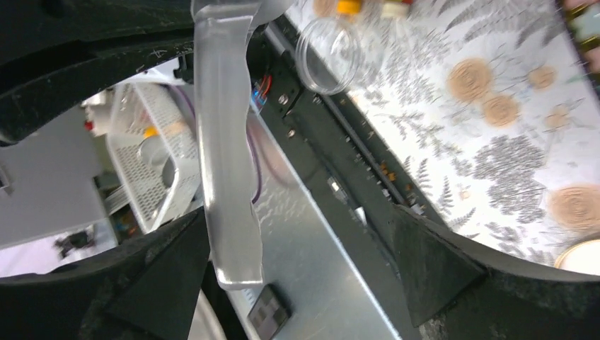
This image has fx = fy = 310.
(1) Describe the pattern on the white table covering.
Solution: It has grey leafy sprigs and tan round shapes printed on a white background.
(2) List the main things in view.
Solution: Patterned tablecloth, clear glass, metallic strip, white basket, black gripper parts
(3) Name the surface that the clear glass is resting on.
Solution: A table with a patterned covering
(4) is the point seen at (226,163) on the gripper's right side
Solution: no
